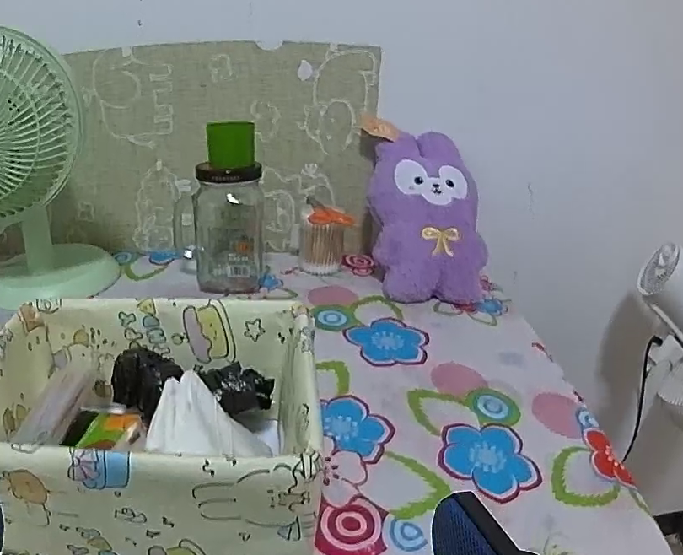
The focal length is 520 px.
Is point column 198, row 535 located more distant from the camera compared to point column 614, row 367? Return a boolean.
False
Which is farther out, point column 229, row 51 or point column 250, row 360? Answer in a sentence.
Of point column 229, row 51 and point column 250, row 360, the camera is farther from point column 229, row 51.
Looking from the camera, how much further away is point column 652, row 385 than point column 45, row 253? Answer in a sentence.
Measured from the camera, point column 652, row 385 sits behind point column 45, row 253 by 13.2 centimeters.
How far into the scene is point column 10, row 72, counting from the camera? Answer in a sentence.
Looking through the camera, point column 10, row 72 is about 38.5 centimeters away.
What is the Euclidean distance between point column 614, row 367 and point column 229, row 51? Answer in a sentence.
Taking depth into account, point column 614, row 367 and point column 229, row 51 are 82.0 centimeters apart.
Estimate the true distance between point column 45, row 253 and point column 652, row 385. Answer in a sentence.
As the crow flies, point column 45, row 253 to point column 652, row 385 is 87.2 centimeters.
